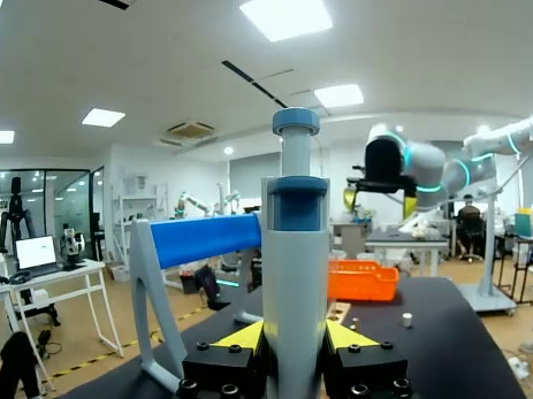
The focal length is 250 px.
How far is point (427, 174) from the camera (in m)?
0.521
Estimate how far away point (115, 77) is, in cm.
173.2
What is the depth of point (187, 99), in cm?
274.1
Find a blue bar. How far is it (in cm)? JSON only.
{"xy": [190, 239], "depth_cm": 35.5}
